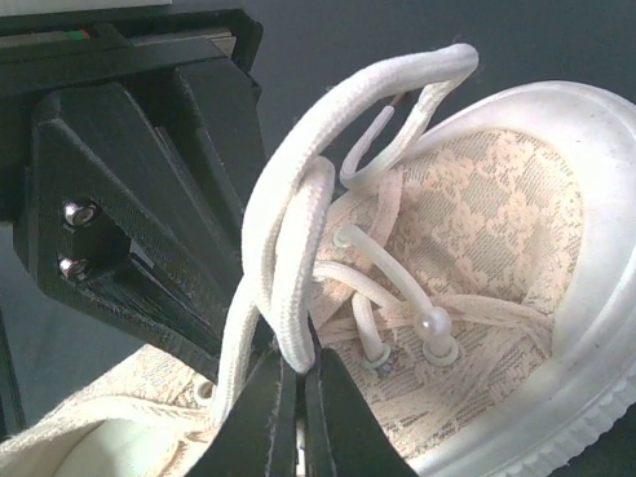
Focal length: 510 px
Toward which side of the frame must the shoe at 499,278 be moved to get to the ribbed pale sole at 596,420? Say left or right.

right

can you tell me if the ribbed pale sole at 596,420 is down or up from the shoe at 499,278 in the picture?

down

